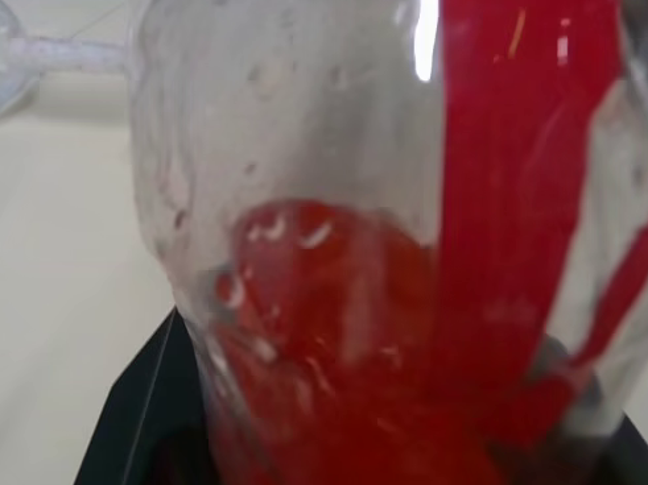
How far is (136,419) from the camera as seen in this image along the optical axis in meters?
0.061

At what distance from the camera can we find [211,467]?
0.064 metres

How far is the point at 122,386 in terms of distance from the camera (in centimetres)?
6.8

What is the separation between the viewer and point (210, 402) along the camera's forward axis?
64 millimetres

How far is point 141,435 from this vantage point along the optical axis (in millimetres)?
60

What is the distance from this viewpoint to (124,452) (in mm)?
58

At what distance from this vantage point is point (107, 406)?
6.5cm

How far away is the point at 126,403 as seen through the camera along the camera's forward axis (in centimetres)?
6.4

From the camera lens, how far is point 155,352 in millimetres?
71
